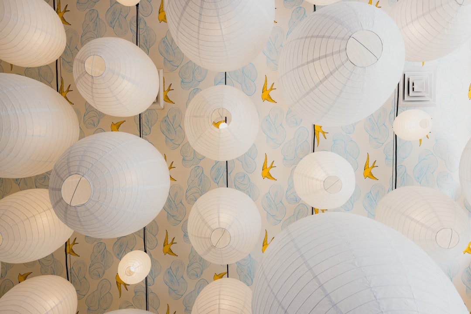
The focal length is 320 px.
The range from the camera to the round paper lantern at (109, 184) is one hundred twenty-three centimetres.
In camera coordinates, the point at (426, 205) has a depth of one hundred fifty-three centimetres.
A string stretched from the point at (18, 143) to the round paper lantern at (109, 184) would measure forty-seven centimetres.
